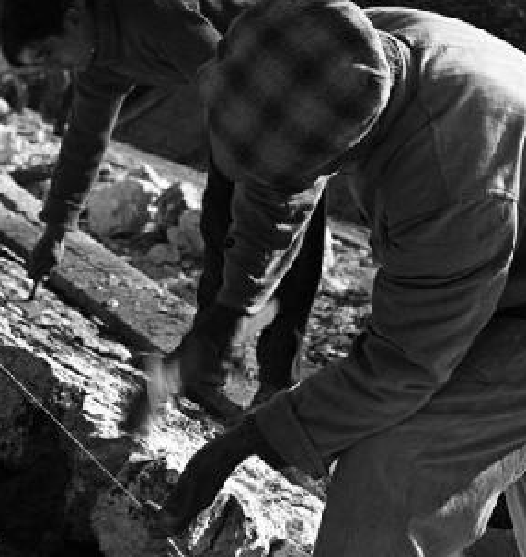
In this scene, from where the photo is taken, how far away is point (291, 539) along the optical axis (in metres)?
3.09

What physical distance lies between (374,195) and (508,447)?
0.56 meters

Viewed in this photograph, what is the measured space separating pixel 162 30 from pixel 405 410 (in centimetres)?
195

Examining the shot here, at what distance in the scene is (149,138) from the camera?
40.8 ft

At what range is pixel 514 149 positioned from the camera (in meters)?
2.30

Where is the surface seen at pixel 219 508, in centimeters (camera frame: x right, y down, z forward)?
(-8, 45, 291)

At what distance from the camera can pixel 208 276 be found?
4498mm

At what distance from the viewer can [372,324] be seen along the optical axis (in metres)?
2.41

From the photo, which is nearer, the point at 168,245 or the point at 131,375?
the point at 131,375

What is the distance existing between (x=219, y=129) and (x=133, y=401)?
1.13 metres

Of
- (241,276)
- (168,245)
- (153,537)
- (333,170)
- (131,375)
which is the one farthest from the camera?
(168,245)

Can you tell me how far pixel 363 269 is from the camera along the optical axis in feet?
26.6

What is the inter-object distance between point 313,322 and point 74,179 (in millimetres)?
2679

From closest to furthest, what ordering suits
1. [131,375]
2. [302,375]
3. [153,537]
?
[153,537]
[131,375]
[302,375]

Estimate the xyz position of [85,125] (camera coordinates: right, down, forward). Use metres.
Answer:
(-0.53, -0.45, 4.41)

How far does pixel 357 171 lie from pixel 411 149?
0.40ft

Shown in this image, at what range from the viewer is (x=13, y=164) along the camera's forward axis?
27.4 ft

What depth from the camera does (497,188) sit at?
227 cm

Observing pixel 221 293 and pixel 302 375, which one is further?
pixel 302 375

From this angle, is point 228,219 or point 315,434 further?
point 228,219

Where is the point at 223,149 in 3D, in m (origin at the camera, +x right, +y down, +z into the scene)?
(-0.06, -0.20, 2.30)

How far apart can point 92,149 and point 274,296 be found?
2.32 ft

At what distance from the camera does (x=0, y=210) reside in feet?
21.3
